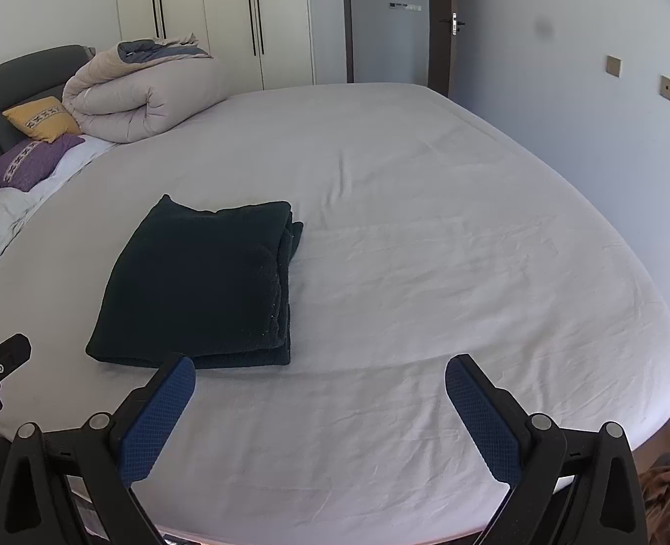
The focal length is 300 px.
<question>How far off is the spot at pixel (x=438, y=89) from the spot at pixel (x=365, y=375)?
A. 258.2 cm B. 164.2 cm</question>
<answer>A</answer>
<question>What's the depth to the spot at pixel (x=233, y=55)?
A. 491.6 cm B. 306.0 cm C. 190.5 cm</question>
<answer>C</answer>
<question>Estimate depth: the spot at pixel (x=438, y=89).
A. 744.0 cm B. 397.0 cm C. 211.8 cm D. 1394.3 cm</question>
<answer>C</answer>
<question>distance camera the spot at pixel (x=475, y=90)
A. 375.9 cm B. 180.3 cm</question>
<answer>B</answer>
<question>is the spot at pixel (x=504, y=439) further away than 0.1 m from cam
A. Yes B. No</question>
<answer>B</answer>
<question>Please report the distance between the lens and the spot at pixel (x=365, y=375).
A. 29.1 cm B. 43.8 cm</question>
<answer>A</answer>
